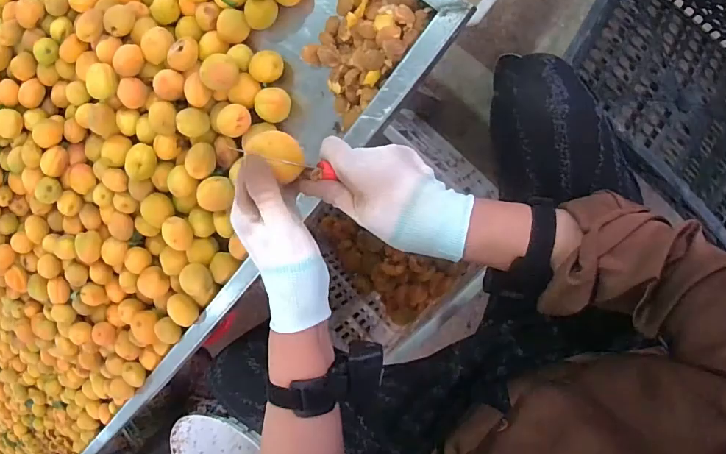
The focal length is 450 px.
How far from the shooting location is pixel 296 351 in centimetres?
36.2

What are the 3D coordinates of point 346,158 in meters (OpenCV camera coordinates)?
(-0.013, -0.054, 0.359)

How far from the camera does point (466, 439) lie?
0.451 m

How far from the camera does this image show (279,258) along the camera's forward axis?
34.5 cm

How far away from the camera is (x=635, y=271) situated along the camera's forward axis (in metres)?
0.317

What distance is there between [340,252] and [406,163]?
0.590 metres

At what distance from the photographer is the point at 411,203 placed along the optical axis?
1.188 feet

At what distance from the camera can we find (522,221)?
0.361 metres

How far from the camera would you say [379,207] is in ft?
1.172

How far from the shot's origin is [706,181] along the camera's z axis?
65.8 cm

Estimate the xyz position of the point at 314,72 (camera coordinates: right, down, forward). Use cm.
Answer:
(-5.6, -18.4, 51.5)

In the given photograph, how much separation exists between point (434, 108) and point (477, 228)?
0.555 meters

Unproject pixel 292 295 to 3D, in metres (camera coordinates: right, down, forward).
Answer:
(-0.053, 0.054, 0.345)

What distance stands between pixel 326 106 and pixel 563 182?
0.959 ft

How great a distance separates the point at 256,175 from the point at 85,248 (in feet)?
1.404

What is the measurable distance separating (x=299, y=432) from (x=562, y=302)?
0.242 metres

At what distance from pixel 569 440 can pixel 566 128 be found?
0.252 m

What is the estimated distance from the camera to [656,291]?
0.316 metres
